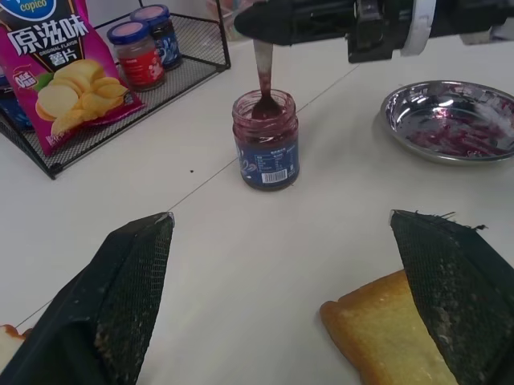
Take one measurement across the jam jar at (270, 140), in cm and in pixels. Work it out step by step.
Physical size ≈ 5.4 cm
Edges: (235, 142), (297, 139)
Size in the image = √((297 − 235)² + (142 − 139)²) = 62 px
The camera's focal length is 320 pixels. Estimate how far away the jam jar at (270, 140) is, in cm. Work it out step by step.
Distance from the camera = focal length × physical size ÷ size in the image = 320 × 5.4 ÷ 62 = 27.9 cm
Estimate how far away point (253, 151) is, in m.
0.268
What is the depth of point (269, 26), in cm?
21.0
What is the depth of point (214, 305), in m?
0.231
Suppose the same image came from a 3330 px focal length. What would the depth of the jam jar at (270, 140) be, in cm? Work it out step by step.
Distance from the camera = focal length × physical size ÷ size in the image = 3330 × 5.4 ÷ 62 = 290.0 cm
